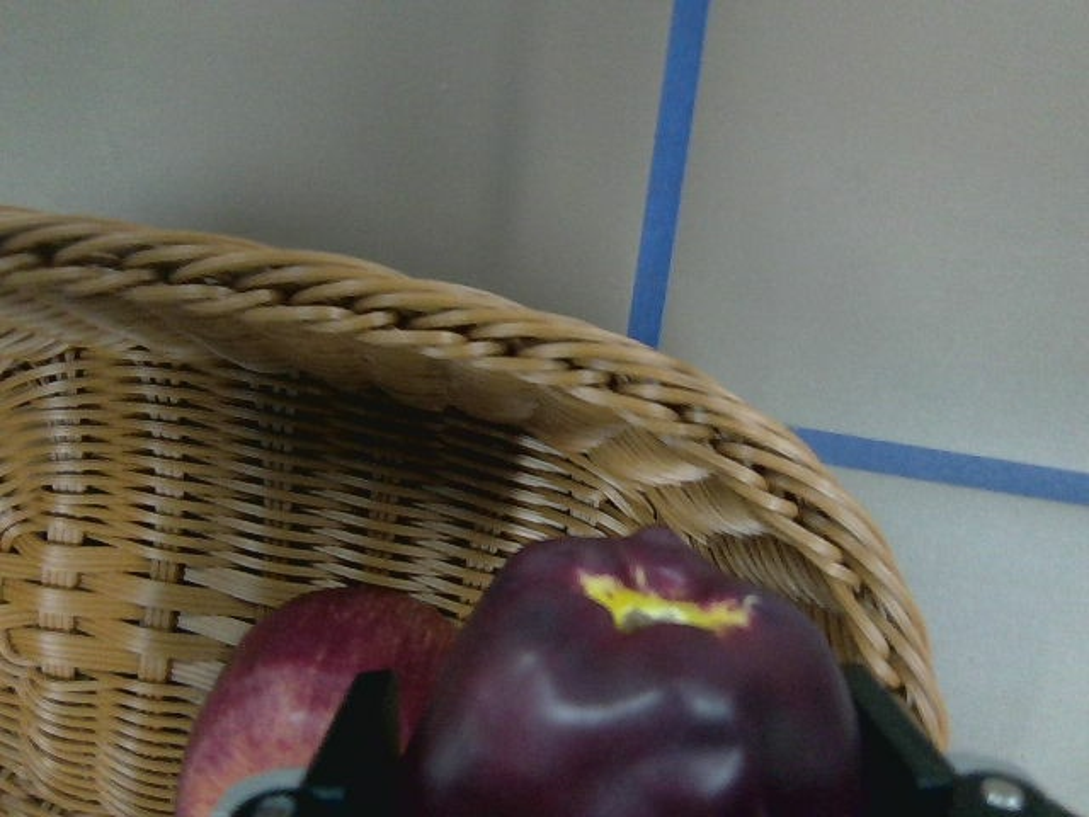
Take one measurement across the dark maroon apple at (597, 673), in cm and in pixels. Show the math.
Real size ≈ 6.7 cm
Edge pixels: (443, 673), (841, 673)
Size in pixels = 841 - 443 = 398 px
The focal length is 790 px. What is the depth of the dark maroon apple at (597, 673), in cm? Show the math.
Depth = focal length × real size / size in pixels = 790 × 6.7 / 398 = 13.3 cm
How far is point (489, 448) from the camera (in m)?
0.23
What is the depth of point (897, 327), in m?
0.24
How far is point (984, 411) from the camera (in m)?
0.24
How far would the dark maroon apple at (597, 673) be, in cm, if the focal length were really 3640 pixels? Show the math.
Depth = focal length × real size / size in pixels = 3640 × 6.7 / 398 = 61.3 cm
